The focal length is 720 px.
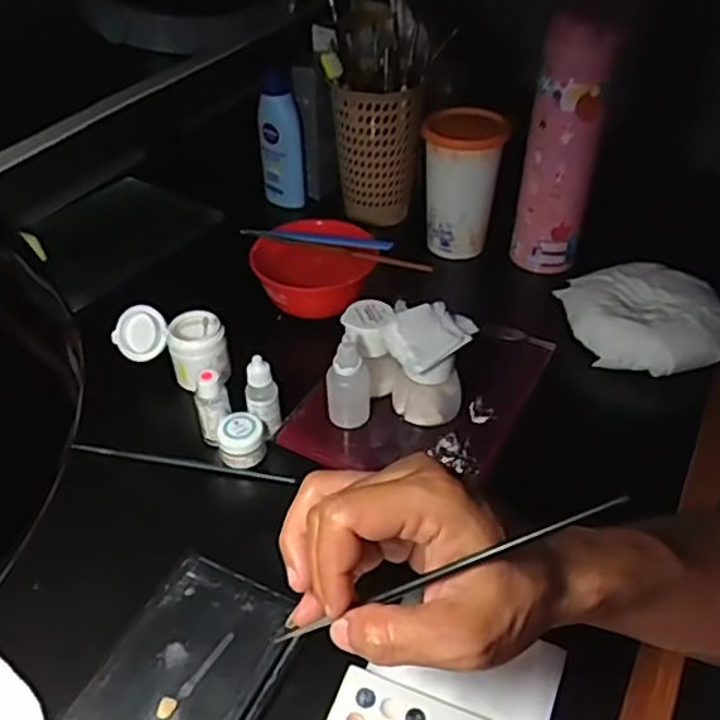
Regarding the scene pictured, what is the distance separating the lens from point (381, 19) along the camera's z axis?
2.457 ft

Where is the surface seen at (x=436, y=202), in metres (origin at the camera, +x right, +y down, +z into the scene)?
(0.071, -0.145, 0.667)

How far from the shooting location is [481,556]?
0.952 feet

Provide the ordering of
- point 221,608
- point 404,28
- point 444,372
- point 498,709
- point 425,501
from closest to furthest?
point 425,501, point 498,709, point 221,608, point 444,372, point 404,28

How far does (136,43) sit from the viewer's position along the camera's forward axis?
61.8 cm

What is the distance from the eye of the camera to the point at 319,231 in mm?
651

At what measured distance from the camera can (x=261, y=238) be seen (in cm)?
62.6

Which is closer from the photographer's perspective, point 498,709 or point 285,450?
point 498,709

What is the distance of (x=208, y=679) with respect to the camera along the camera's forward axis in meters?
0.381

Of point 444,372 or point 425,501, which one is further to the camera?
point 444,372

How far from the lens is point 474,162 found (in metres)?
0.626

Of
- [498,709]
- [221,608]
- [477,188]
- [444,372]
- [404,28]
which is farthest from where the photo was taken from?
[404,28]

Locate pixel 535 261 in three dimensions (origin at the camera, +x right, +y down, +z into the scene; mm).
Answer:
(162, -91, 672)

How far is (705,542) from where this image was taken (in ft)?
1.237

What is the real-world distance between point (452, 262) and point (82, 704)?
491 millimetres

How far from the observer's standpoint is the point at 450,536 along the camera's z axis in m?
0.294

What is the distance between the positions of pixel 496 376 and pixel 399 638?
0.318 metres

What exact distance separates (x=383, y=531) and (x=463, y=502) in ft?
0.114

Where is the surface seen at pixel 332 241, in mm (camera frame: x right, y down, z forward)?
(-25, -105, 638)

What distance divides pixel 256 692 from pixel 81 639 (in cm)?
12.2

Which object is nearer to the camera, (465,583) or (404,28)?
(465,583)

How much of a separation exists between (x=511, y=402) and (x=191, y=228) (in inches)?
16.28

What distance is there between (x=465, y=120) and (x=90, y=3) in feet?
1.097
